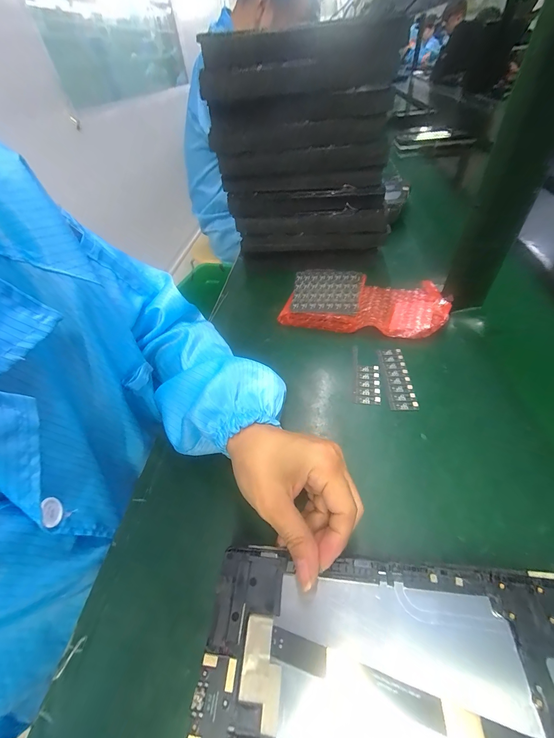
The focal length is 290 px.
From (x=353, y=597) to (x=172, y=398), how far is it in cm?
21.0

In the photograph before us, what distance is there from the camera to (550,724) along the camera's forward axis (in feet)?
0.479

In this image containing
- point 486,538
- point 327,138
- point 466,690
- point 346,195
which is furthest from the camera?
point 346,195

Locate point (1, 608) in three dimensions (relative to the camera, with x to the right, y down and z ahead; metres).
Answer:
(-0.170, 0.148, 0.177)

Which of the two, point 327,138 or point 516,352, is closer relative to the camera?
point 516,352

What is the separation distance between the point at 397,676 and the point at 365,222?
0.505m

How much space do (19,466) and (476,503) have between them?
33.1 cm

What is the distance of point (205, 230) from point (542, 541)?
1183mm

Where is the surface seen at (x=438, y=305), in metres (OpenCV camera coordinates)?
(0.219, -0.086, 0.390)

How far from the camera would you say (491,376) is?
1.056 feet

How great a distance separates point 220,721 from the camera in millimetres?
156

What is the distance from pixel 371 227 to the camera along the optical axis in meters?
0.456

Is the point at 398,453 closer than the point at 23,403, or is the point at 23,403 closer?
the point at 23,403

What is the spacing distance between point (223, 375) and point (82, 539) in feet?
0.577

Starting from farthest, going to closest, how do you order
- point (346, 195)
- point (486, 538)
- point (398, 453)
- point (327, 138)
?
point (346, 195)
point (327, 138)
point (398, 453)
point (486, 538)

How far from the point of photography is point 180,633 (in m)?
0.203

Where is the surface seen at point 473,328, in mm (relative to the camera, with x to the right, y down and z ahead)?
(256, -52, 374)

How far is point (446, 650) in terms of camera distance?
0.168 metres

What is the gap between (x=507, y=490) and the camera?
0.242 m

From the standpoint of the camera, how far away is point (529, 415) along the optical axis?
28.7cm

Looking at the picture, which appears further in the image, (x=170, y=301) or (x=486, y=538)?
(x=170, y=301)

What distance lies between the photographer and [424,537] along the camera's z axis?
229 millimetres

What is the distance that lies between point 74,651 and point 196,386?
204mm
